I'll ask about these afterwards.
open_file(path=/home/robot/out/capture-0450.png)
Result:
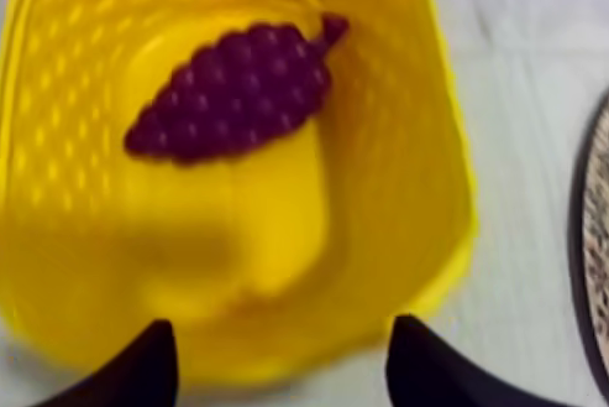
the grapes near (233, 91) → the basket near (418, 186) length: 10.1 centimeters
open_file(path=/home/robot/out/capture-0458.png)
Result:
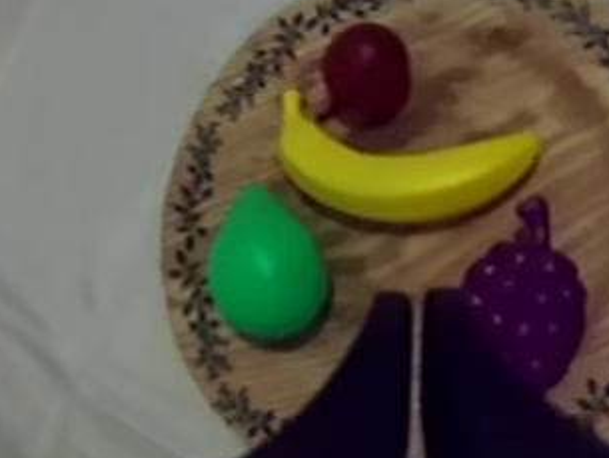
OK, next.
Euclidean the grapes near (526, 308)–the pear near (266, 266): 13.2 centimeters
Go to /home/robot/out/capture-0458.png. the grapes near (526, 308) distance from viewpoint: 34.8 centimeters
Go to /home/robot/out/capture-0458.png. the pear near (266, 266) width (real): 7.2 centimeters
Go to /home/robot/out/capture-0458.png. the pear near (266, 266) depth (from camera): 38.7 centimeters
